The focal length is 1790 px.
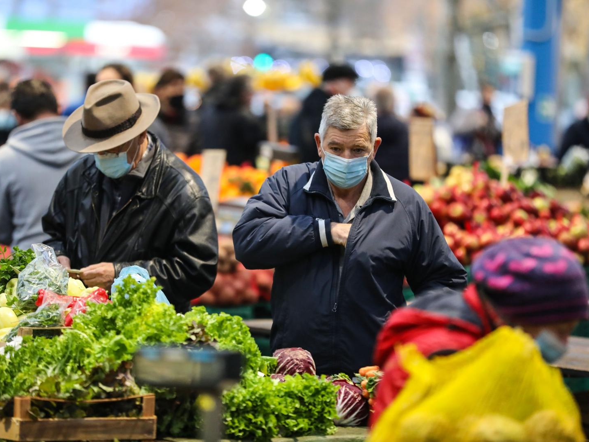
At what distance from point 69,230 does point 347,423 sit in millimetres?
2748

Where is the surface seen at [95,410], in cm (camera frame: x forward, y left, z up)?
(634, 71, -67)

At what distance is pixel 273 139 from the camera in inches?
1007

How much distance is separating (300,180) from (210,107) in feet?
46.6

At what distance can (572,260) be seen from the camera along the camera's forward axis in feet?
15.1

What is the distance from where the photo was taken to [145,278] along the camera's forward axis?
8.25 metres

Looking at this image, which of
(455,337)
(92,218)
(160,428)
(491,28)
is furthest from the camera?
(491,28)

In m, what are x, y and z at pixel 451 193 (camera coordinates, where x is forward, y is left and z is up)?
(17.30, -1.52, 0.26)

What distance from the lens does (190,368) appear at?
423 centimetres

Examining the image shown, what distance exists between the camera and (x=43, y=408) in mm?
6207

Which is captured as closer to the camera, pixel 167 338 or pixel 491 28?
pixel 167 338

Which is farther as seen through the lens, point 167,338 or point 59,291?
point 59,291

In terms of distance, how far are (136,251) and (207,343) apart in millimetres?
2301

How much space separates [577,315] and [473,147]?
28757mm

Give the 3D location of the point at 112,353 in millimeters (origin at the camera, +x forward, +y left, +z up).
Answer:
(6423, 654, -475)

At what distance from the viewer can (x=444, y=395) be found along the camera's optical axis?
431 cm

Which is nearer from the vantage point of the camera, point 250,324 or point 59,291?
point 59,291

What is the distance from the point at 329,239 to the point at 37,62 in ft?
198

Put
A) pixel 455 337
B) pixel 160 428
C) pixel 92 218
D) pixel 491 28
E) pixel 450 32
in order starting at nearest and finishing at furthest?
1. pixel 455 337
2. pixel 160 428
3. pixel 92 218
4. pixel 450 32
5. pixel 491 28

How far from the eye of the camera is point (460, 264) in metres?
8.21

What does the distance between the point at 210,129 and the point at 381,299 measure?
14635mm

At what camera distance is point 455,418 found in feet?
13.9

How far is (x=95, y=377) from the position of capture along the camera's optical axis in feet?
20.9
